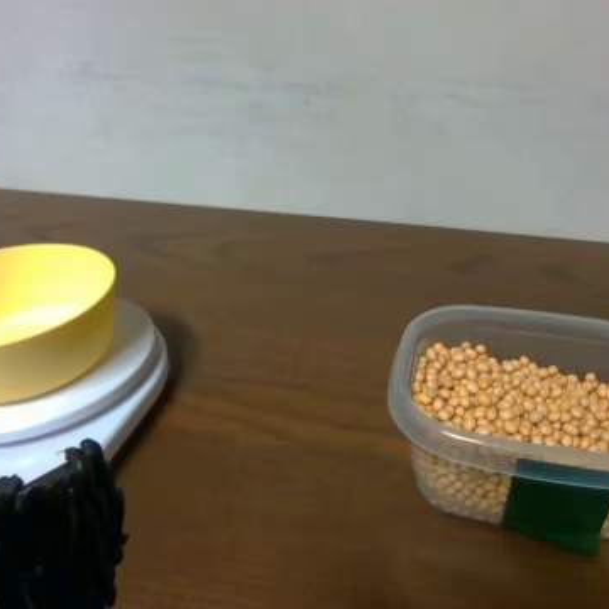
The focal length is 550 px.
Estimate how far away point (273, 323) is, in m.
0.44
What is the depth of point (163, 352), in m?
0.37
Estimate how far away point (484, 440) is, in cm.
23.7
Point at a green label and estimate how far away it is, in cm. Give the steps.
Location: (555, 513)
Opposite edges: (511, 490), (606, 515)
Size in the image = √((606 − 511)² + (515 − 490)²) = 98 px
True size ≈ 4.5 cm
Depth = focal length × true size ÷ size in the image = 550 × 4.5 ÷ 98 = 25.3 cm
